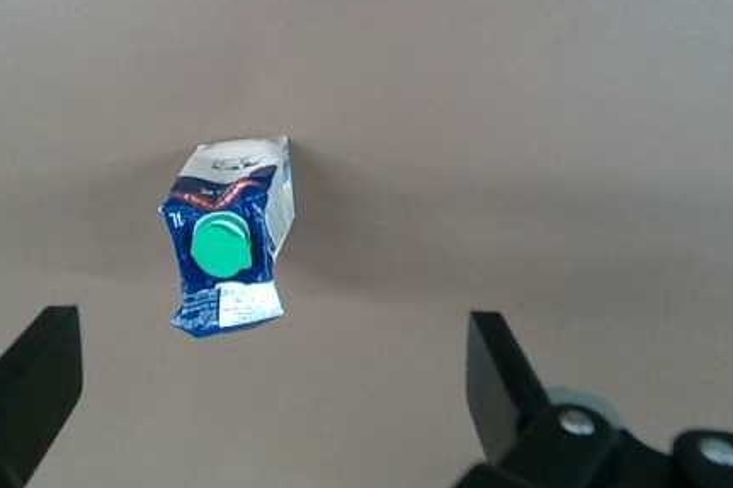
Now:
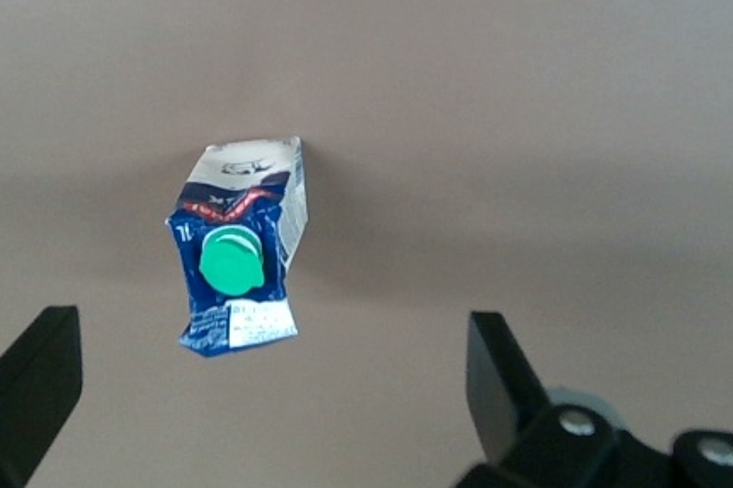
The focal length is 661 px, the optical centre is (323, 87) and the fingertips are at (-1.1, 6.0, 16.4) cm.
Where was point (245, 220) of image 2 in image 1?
[234, 207]
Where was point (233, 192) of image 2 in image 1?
[223, 185]
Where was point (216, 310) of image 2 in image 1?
[207, 292]
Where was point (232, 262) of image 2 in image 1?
[221, 246]
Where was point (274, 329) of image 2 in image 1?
[262, 309]
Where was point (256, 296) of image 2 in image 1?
[244, 278]
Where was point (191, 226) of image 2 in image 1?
[183, 214]
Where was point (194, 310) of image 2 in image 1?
[186, 292]
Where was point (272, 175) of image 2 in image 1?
[260, 169]
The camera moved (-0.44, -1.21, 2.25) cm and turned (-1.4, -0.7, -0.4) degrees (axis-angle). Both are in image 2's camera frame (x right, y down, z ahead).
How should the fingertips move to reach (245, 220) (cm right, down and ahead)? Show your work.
Match in image 1: (234, 207)
Lens distortion: small
Without the rotation = (234, 207) rotated by (1.4, 0.7, 0.4) degrees = (242, 190)
Shift in y = 190 - 220 = -30 px
Pixels from centre = 190 - 87 = 103 px
Depth = (focal length * move down - pixels from centre * move ahead) / shift = (661 * (-1.21) - 103 * 2.25) / (-30) = (-799.81 - 231.75) / (-30) = -1031.56 / (-30) = 34.4 cm
Right of the camera = (x - centre x) * depth / focal length = (245 - 323) * 34.4 / 661 = -4.1 cm
Down from the camera = (y - centre y) * depth / focal length = (220 - 87) * 34.4 / 661 = 6.9 cm
From the fingertips = (right, down, depth) - fingertips = (-4.1, 6.9, 34.4) - (-1.1, 6.0, 16.4) = (-3.0, 0.9, 18.0) cm
If I closed now, would that point be between the fingertips? no
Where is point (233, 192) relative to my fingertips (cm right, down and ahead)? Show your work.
Match in image 1: (223, 185)
Lens distortion: small
Without the rotation = (223, 185) rotated by (1.4, 0.7, 0.4) degrees = (231, 168)
Shift in y = 168 - 192 = -24 px
Pixels from centre = 168 - 87 = 81 px
Depth = (focal length * move down - pixels from centre * move ahead) / shift = (661 * (-1.21) - 81 * 2.25) / (-24) = (-799.81 - 182.25) / (-24) = -982.06 / (-24) = 40.9 cm
Right of the camera = (x - centre x) * depth / focal length = (233 - 323) * 40.9 / 661 = -5.6 cm
Down from the camera = (y - centre y) * depth / focal length = (192 - 87) * 40.9 / 661 = 6.5 cm
From the fingertips = (right, down, depth) - fingertips = (-5.6, 6.5, 40.9) - (-1.1, 6.0, 16.4) = (-4.5, 0.5, 24.5) cm
If I closed now, would that point be between the fingertips? no
